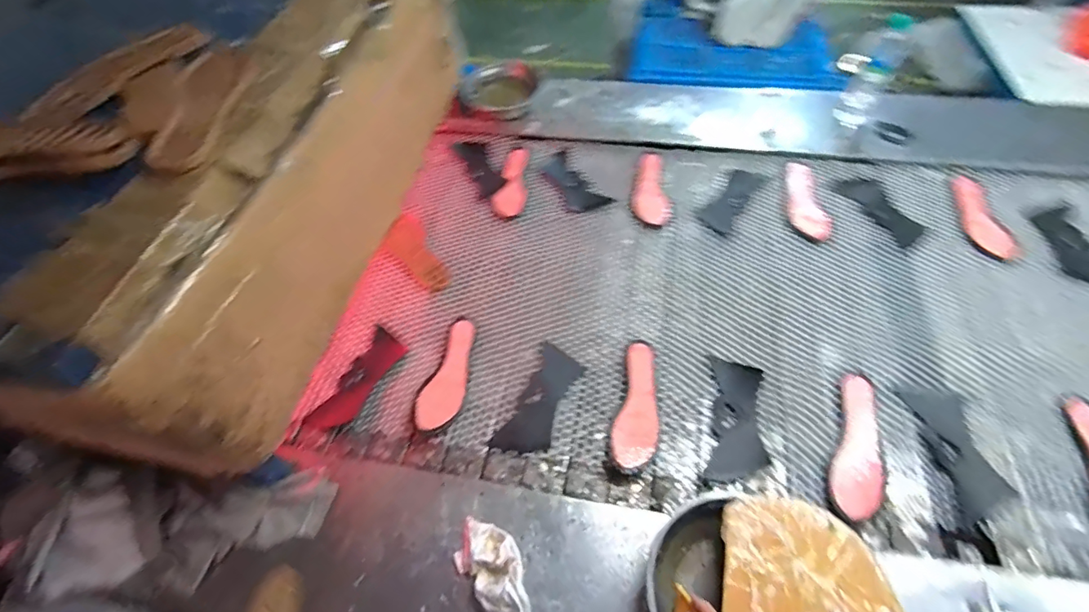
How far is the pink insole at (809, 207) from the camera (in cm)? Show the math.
Edges: (788, 162), (820, 242)
True span ≈ 18.8 cm
Span in the image = √((820 − 788)² + (242 − 162)²) = 86 px
Focal length ≈ 480 px
Depth = focal length × true span ÷ span in the image = 480 × 18.8 ÷ 86 = 104.9 cm
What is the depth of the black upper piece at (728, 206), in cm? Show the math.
Edges: (749, 172), (709, 228)
True span ≈ 15.1 cm
Span in the image = √((749 − 709)² + (228 − 172)²) = 69 px
Depth = focal length × true span ÷ span in the image = 480 × 15.1 ÷ 69 = 105.0 cm
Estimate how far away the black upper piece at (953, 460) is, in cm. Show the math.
Edges: (902, 387), (972, 525)
True span ≈ 23.5 cm
Span in the image = √((972 − 902)² + (525 − 387)²) = 155 px
Depth = focal length × true span ÷ span in the image = 480 × 23.5 ÷ 155 = 72.8 cm
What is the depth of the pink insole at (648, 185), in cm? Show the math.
Edges: (644, 152), (659, 227)
True span ≈ 17.2 cm
Span in the image = √((659 − 644)² + (227 − 152)²) = 76 px
Depth = focal length × true span ÷ span in the image = 480 × 17.2 ÷ 76 = 108.6 cm
